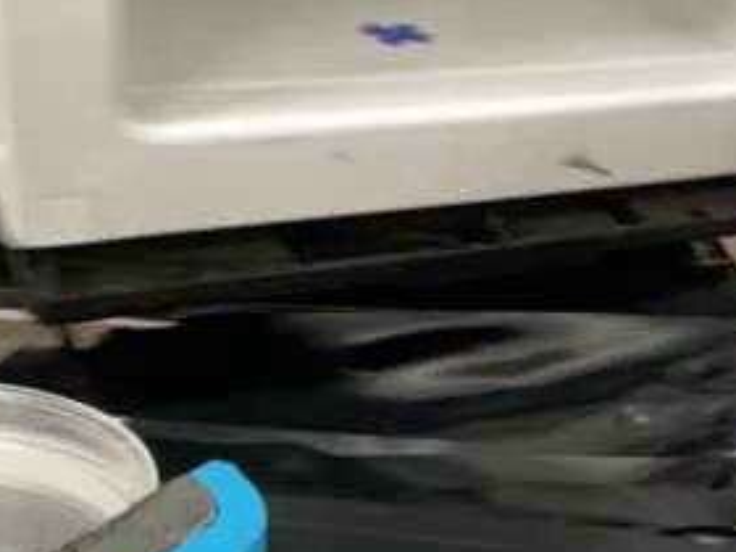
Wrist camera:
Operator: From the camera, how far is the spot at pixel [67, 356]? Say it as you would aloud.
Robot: three hundred ninety-five millimetres
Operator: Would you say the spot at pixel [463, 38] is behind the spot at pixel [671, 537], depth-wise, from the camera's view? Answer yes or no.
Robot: yes
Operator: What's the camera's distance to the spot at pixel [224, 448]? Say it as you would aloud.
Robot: three hundred eighty-six millimetres
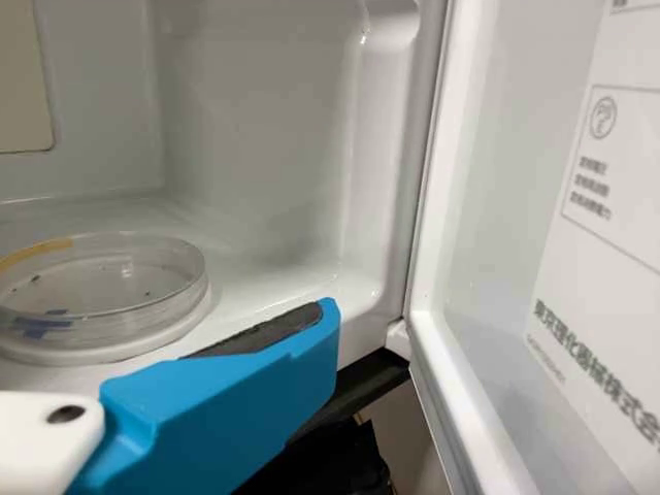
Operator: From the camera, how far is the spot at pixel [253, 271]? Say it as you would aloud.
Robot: two hundred forty-eight millimetres
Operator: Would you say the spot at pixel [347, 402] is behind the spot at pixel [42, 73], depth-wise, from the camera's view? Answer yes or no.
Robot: no
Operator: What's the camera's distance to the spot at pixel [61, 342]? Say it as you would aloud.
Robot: one hundred seventy millimetres
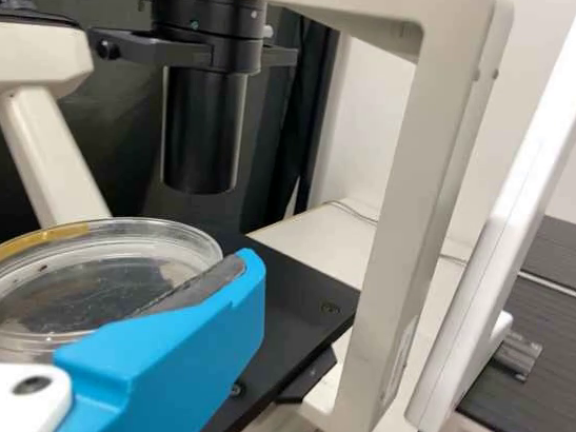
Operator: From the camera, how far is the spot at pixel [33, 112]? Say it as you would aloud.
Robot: three hundred eighty millimetres
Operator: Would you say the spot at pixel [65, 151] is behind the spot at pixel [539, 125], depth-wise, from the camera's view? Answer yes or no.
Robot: yes
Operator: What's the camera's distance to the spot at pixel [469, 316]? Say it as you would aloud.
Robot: two hundred thirty-eight millimetres
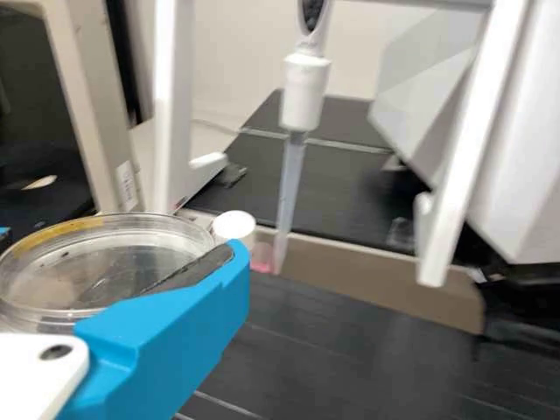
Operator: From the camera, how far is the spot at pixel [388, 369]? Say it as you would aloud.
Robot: two hundred ninety-one millimetres
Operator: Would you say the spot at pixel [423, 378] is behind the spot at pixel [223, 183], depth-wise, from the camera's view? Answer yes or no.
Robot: no
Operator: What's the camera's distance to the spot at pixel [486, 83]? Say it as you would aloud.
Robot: two hundred seventy-one millimetres
